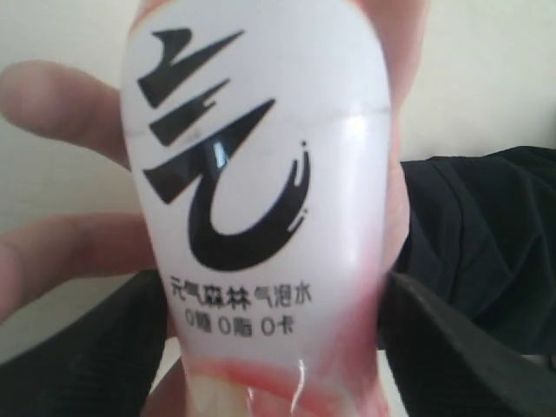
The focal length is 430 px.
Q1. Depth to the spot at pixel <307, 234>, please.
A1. Close to 3.3 inches.

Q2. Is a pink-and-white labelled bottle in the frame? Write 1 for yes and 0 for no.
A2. 1

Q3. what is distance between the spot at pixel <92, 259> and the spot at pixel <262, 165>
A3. 2.5 inches or so.

